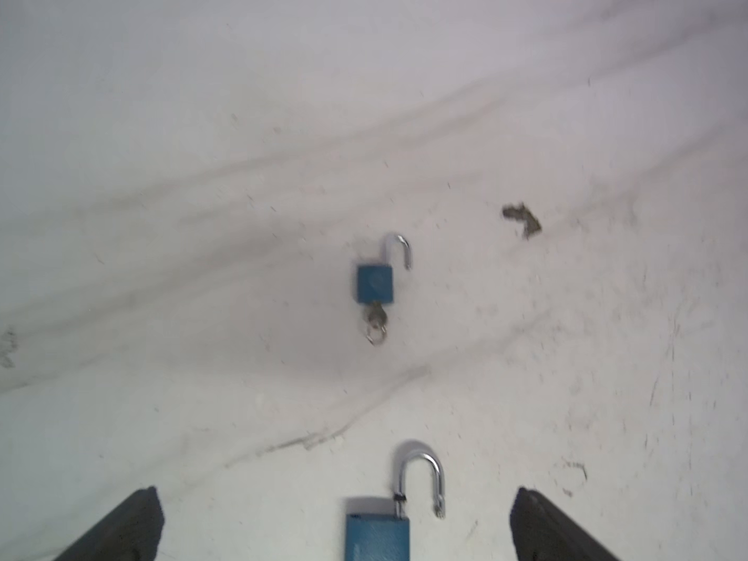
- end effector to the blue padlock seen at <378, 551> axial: 6.1 centimetres
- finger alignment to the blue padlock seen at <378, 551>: Right by 2.4 centimetres / down by 11.6 centimetres
